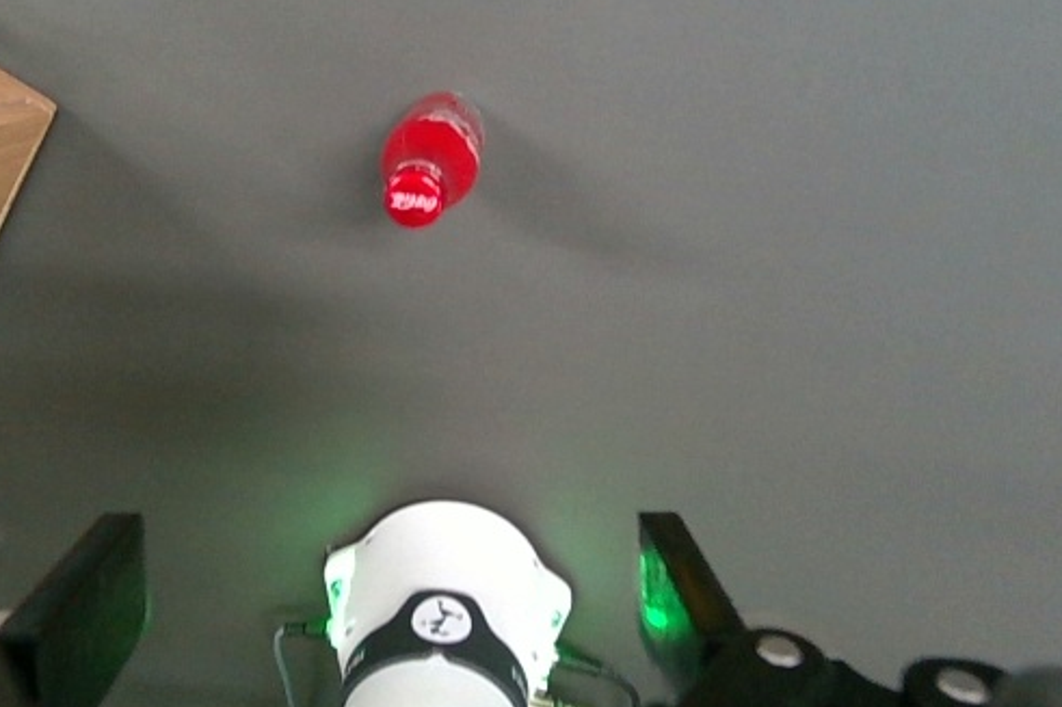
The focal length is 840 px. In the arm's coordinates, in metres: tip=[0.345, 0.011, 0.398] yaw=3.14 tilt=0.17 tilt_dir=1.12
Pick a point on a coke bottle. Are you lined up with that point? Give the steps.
Coke bottle: pixel (429, 161)
Going straight down, the gripper lands at: (458, 191)
Gap right in the picture ~ -0.014 m
Gap up in the picture ~ 0.019 m
Picture right, in the arm's axes = (cos(yaw), sin(yaw)) = (cos(3.14), sin(3.14)) = (-1.000, 0.002)
Picture up, in the arm's axes = (-sin(yaw), cos(yaw)) = (-0.002, -1.000)
Move = gap right * picture right + gap up * picture up = -0.014 * (-1.000, 0.002) + 0.019 * (-0.002, -1.000) = (0.014, -0.019) m
Goal = tip + move = (0.345, 0.011) + (0.014, -0.019) = (0.359, -0.008) m
Length of the move = sqrt(0.014**2 + (-0.019)**2) = 0.024 m
Lined up (within 0.02 m)? 0.024 >= 0.02, so no
